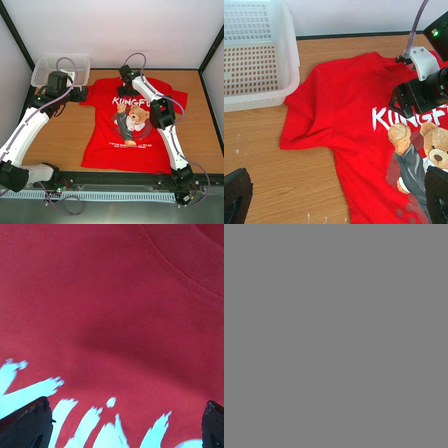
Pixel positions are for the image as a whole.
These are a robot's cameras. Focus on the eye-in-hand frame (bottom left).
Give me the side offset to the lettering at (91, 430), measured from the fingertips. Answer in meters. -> left by 0.02
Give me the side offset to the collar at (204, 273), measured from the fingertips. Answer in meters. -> right by 0.04
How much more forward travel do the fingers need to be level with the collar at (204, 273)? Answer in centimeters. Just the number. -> 3
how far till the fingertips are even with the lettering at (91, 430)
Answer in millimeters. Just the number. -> 7
